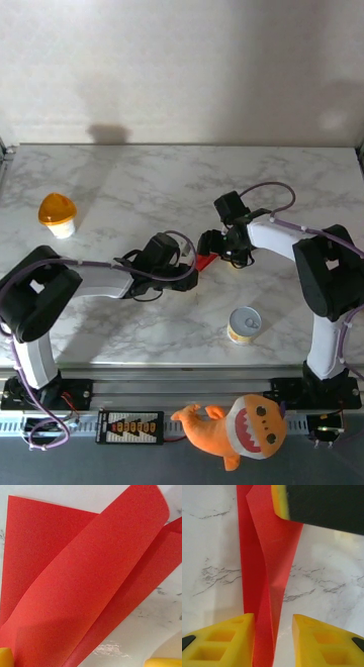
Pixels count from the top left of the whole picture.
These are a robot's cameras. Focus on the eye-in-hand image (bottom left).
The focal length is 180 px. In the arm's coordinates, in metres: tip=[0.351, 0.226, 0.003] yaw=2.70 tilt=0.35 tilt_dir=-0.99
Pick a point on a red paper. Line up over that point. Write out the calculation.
Red paper: pixel (87, 591)
Where the gripper would land: (83, 658)
Gap right in the picture ≈ 0.005 m
Gap up in the picture ≈ 0.039 m
Picture right, in the arm's axes = (cos(yaw), sin(yaw)) = (cos(2.70), sin(2.70)) = (-0.904, 0.427)
Picture up, in the arm's axes = (-sin(yaw), cos(yaw)) = (-0.427, -0.904)
Move = gap right · picture right + gap up · picture up = 0.005 · (-0.904, 0.427) + 0.039 · (-0.427, -0.904) = (-0.021, -0.033) m
Goal = tip + move = (0.351, 0.226) + (-0.021, -0.033) = (0.330, 0.193) m
Length of the move = √((-0.021)² + (-0.033)²) = 0.039 m
Lined up to begin with (within 0.02 m)? 0.039 ≥ 0.02, so no
